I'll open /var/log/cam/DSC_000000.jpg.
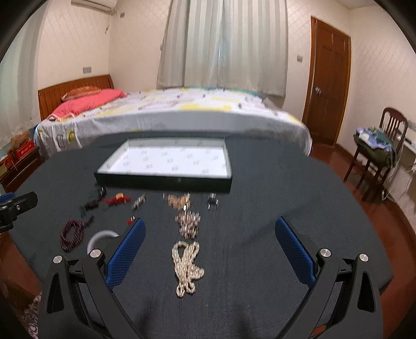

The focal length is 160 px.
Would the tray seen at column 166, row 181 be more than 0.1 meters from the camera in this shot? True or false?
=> true
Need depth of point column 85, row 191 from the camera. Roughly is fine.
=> 0.30 meters
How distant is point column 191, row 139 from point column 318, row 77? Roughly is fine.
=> 2.25 meters
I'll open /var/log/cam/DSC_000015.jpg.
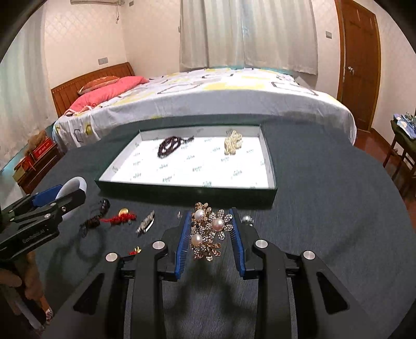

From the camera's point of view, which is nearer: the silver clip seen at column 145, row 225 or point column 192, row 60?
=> the silver clip seen at column 145, row 225
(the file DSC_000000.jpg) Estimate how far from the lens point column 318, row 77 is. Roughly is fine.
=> 1.53 meters
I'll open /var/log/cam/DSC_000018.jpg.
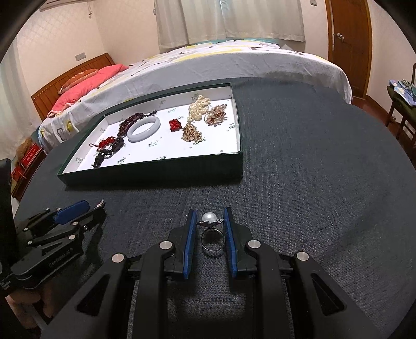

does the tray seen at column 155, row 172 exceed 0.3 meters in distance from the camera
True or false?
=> false
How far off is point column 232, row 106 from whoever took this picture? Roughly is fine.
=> 0.27 meters
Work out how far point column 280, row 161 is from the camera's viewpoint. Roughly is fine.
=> 0.17 meters
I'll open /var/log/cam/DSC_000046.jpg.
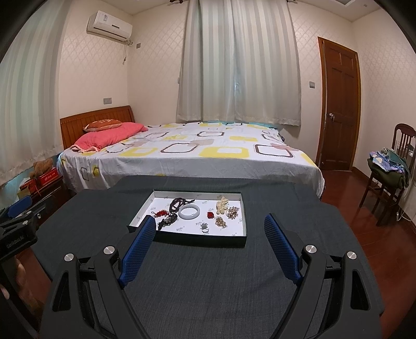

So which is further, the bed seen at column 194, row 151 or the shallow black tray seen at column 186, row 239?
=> the bed
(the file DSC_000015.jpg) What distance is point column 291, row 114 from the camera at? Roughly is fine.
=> 0.50 meters
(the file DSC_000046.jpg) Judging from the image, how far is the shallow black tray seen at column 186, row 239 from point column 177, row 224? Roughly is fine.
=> 0.09 meters
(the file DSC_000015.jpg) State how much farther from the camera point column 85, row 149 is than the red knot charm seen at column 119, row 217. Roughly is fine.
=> 0.26 meters
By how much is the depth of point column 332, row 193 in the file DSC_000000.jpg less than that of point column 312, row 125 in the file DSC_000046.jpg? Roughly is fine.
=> 1.50 meters
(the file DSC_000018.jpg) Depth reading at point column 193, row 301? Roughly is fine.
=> 0.10 meters
